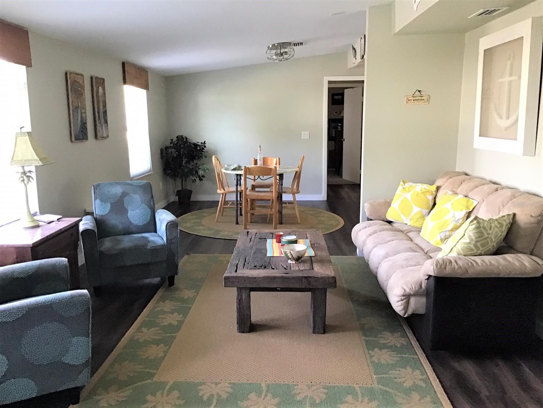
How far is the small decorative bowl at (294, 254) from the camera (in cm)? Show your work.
Edge pixels: (281, 251), (307, 251)
Physical size ≈ 18.1 cm
Size in pixels = 307 - 281 = 26 px
Focal length ≈ 490 px
Depth = focal length × physical size / size in pixels = 490 × 18.1 / 26 = 341.1 cm
